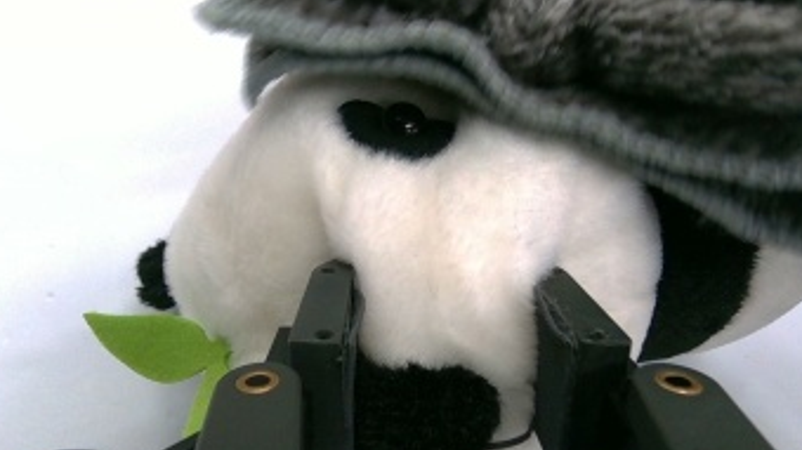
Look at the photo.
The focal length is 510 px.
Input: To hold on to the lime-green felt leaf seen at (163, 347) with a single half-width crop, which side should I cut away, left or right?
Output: right
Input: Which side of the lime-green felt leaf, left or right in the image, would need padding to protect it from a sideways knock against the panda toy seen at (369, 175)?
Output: right
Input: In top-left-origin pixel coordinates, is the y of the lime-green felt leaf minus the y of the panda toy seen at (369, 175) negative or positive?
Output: positive
